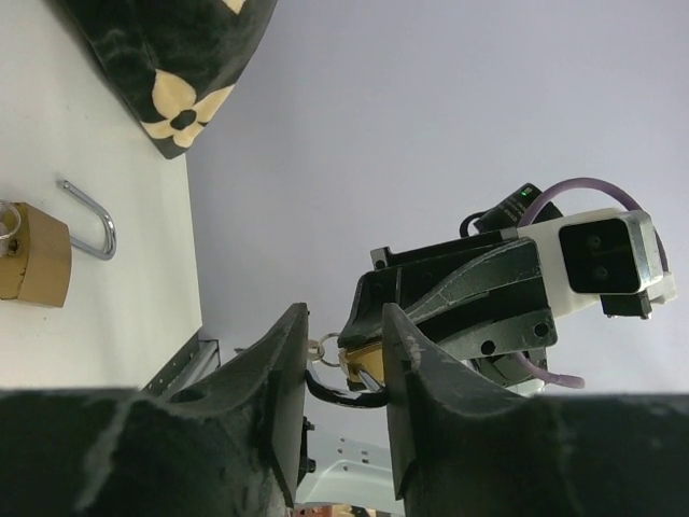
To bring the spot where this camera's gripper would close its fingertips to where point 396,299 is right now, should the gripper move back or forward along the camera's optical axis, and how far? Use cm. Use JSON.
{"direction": "forward", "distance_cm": 8.9}

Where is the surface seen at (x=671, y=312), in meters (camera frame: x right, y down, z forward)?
(0.594, 0.102, 0.769)

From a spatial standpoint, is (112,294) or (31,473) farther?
(112,294)

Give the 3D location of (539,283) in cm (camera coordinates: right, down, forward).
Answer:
(10.5, 1.4, 23.3)

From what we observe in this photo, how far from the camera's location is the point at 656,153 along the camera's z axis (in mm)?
723

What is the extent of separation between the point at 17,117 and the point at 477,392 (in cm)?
31.4

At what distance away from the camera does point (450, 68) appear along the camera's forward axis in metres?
0.686

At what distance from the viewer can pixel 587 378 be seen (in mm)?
773

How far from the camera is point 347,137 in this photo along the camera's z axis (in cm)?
68.8

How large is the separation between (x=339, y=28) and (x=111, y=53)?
0.427 m

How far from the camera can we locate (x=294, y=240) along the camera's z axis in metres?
0.700

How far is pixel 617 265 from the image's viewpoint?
22.1 centimetres

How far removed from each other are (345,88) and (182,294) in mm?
406

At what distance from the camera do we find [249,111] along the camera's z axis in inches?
26.39

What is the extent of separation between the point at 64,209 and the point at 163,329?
21.7 centimetres

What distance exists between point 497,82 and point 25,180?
66.9 centimetres

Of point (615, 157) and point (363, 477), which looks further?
point (615, 157)

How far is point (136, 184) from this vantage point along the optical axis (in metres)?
0.430

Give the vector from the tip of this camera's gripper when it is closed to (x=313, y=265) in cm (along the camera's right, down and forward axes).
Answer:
(-6.0, -0.6, 55.9)

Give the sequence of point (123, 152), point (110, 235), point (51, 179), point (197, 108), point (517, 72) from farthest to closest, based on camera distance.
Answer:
point (517, 72) > point (197, 108) > point (123, 152) > point (110, 235) > point (51, 179)

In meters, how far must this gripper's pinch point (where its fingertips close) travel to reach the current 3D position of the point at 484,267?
0.104

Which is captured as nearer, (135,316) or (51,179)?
(51,179)

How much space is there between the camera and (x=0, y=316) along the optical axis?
0.234 meters

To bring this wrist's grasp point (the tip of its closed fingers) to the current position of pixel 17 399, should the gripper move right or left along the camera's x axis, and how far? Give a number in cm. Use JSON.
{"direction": "left", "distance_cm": 2.6}

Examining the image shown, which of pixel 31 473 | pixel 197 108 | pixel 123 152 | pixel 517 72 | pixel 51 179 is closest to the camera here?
pixel 31 473

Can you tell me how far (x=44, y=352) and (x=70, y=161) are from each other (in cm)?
14.2

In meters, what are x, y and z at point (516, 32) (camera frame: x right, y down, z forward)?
(0.272, -0.371, 0.685)
